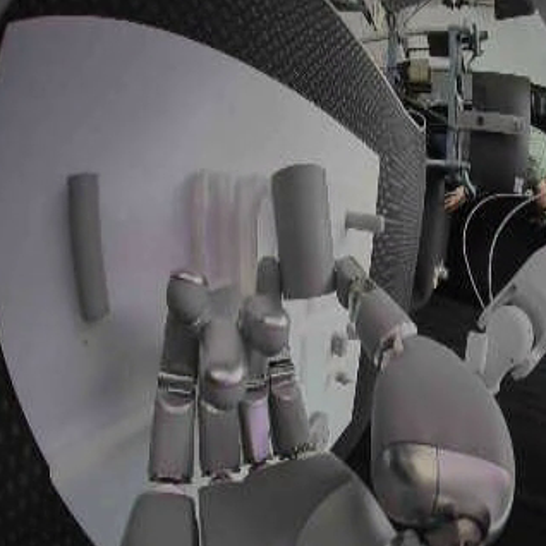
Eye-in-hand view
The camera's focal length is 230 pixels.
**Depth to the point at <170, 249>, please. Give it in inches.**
5

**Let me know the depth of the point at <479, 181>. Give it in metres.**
0.82

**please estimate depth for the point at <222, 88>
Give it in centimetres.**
13

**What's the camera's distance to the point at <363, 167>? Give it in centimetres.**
27

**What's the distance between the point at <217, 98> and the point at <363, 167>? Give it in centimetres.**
21

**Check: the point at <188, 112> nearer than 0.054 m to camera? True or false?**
False

